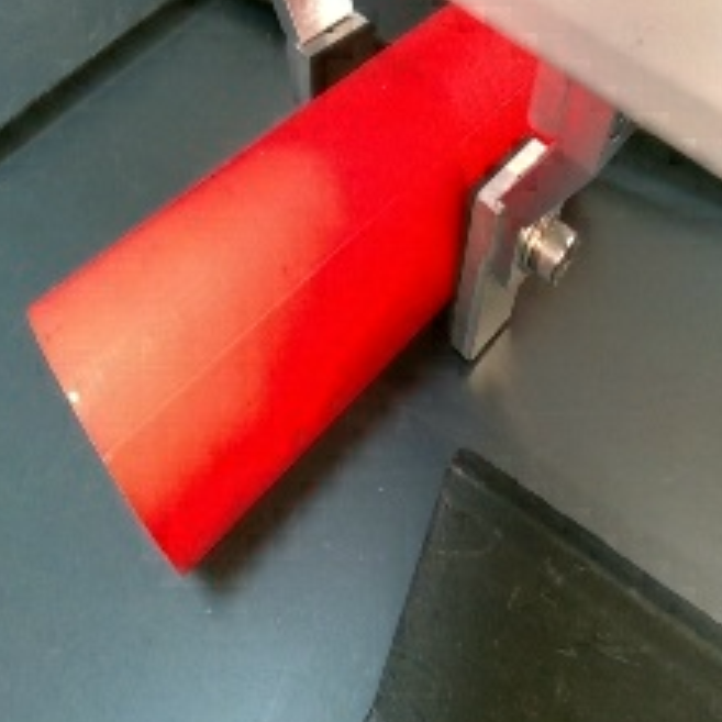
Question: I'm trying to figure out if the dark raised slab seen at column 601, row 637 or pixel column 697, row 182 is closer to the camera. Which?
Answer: dark raised slab seen at column 601, row 637

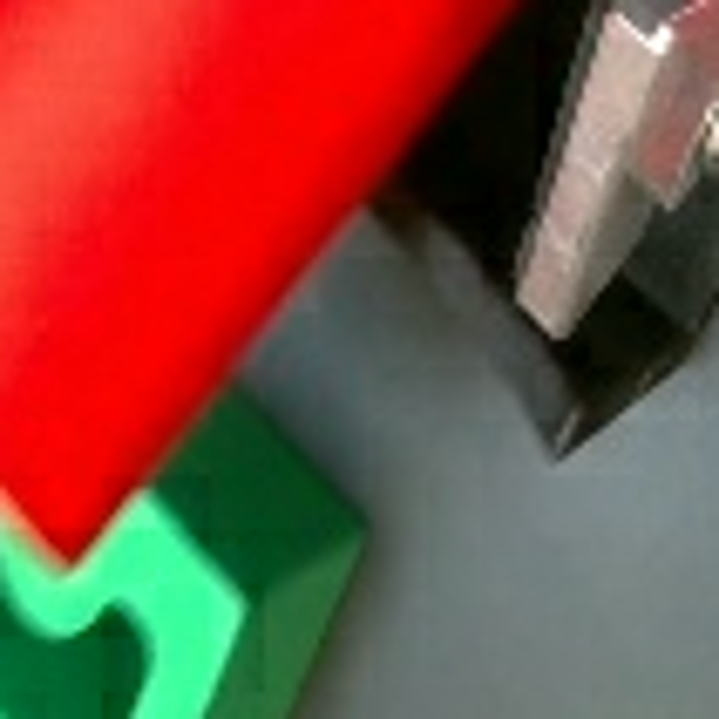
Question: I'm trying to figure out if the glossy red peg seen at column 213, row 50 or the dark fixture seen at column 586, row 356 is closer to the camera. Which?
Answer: glossy red peg

